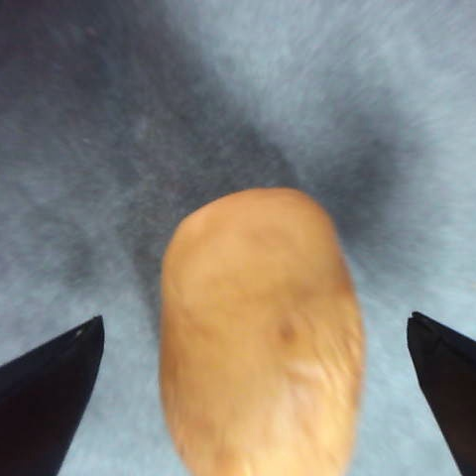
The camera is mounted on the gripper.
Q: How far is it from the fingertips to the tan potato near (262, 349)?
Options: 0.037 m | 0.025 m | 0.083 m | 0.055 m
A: 0.025 m
